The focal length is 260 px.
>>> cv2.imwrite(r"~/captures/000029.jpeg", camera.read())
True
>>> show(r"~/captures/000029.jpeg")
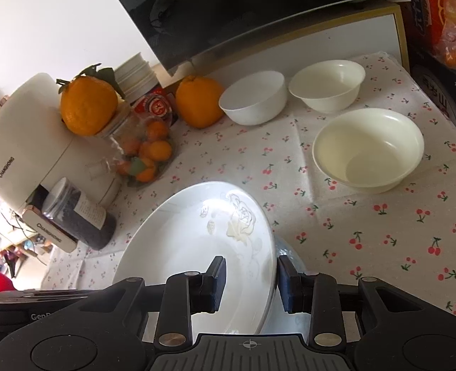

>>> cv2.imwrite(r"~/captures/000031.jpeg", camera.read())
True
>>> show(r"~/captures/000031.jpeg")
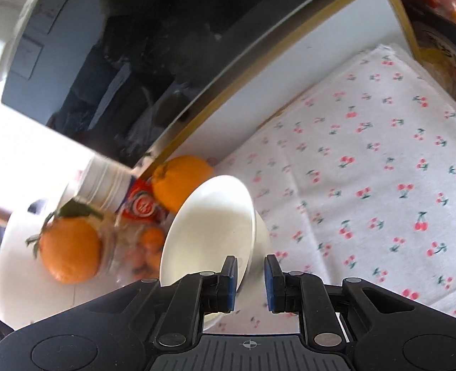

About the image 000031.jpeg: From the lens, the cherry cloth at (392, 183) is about 22.2 cm away.
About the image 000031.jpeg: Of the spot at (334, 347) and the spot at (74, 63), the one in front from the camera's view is the spot at (334, 347).
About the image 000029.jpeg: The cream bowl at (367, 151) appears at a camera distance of 27.7 cm.
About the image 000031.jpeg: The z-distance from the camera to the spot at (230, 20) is 24.8 cm.
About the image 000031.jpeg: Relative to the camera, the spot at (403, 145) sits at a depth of 22.4 cm.
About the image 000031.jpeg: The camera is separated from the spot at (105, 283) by 39.9 cm.
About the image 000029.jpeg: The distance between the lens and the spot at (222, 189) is 18.9 cm.
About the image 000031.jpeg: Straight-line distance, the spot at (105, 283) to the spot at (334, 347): 44.1 cm.
